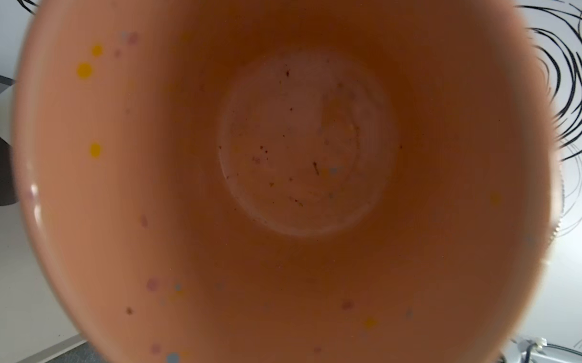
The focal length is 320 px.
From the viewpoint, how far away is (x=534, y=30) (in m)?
0.638

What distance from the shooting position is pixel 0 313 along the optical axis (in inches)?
10.70

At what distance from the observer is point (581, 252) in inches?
24.57

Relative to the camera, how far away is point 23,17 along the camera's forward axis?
432mm

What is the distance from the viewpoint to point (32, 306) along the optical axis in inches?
11.73

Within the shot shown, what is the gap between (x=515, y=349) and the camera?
0.271 metres
